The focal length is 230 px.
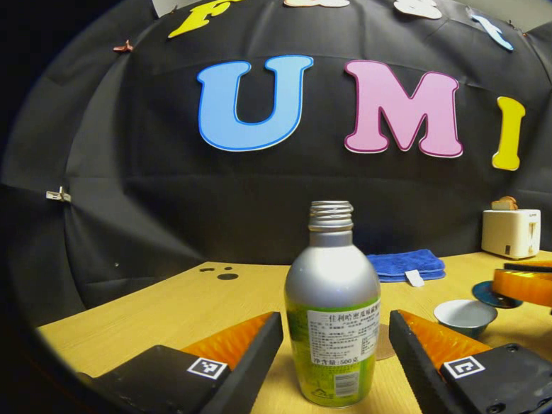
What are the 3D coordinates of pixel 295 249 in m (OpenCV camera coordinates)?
(0.049, 0.131, 0.602)

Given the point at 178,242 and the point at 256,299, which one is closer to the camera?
the point at 256,299

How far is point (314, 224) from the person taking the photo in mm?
134

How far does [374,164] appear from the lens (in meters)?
0.537

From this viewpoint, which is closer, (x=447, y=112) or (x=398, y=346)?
(x=398, y=346)

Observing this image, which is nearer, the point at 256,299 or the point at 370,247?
the point at 256,299

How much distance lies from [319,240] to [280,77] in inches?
22.23

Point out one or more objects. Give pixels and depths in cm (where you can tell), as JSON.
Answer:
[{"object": "round brown coaster", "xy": [384, 342]}, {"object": "pale teacup", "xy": [465, 314], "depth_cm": 16.0}, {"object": "blue lid", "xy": [492, 295]}]

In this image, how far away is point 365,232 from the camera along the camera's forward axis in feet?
1.899

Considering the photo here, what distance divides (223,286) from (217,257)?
0.562 ft

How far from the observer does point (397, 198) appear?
0.552m

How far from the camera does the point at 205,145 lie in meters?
0.572

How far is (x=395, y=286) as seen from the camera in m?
0.409

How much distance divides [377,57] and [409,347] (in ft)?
2.407

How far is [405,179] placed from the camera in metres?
0.538

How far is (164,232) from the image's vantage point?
0.629 metres

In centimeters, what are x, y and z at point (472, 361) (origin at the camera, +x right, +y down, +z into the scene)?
(7.1, 7.3, 4.3)

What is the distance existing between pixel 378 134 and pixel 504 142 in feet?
1.754
